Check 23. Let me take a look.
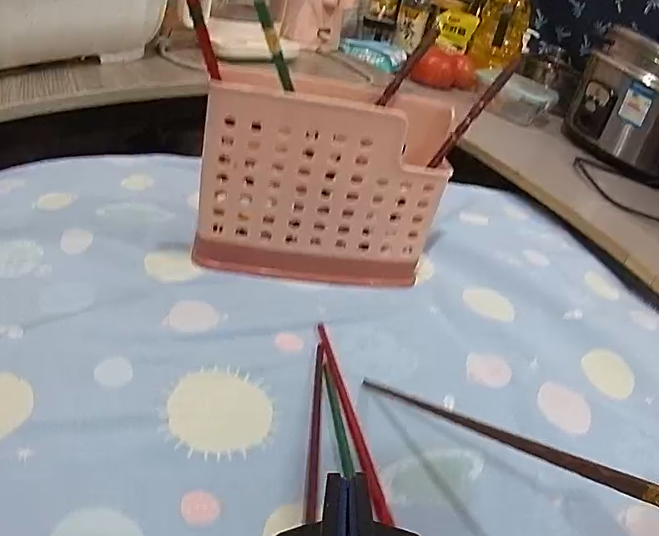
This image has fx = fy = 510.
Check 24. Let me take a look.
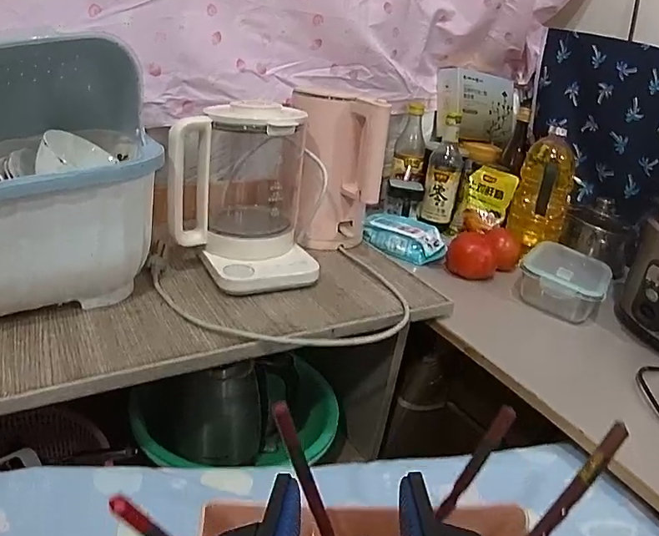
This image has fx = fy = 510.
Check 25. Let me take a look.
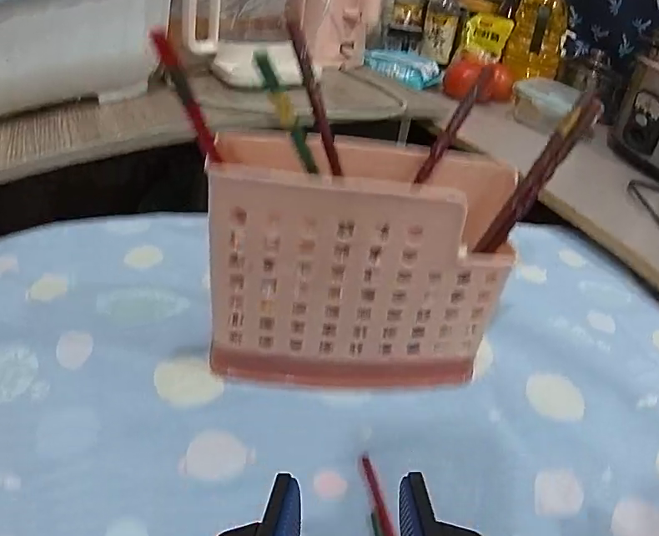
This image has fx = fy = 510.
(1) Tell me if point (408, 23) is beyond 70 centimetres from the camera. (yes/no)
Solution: Yes.
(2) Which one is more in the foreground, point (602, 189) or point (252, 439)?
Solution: Point (252, 439).
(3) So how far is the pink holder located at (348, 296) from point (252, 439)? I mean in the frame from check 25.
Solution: 10.1 centimetres.
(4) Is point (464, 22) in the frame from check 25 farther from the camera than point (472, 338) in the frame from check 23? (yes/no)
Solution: Yes.
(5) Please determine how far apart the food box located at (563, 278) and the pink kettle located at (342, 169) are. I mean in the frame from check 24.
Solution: 37.5 centimetres.
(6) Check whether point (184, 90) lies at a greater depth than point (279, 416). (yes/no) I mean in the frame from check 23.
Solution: Yes.
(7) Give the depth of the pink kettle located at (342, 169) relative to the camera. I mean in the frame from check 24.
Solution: 74.9 centimetres.
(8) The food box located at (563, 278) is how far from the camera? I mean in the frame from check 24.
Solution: 74.0 centimetres.
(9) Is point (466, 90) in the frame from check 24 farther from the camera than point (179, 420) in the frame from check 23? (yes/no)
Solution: Yes.
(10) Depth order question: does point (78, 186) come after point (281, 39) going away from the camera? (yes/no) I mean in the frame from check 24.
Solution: No.
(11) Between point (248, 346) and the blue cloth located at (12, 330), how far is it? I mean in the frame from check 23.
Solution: 16.4 centimetres.
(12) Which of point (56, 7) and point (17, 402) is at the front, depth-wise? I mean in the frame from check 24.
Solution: Point (17, 402).
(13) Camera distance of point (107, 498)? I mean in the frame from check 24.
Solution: 39.1 centimetres.
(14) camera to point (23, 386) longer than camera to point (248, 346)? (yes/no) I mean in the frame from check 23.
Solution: No.
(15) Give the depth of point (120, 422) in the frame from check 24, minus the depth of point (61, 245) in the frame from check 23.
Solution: 35.1 centimetres.
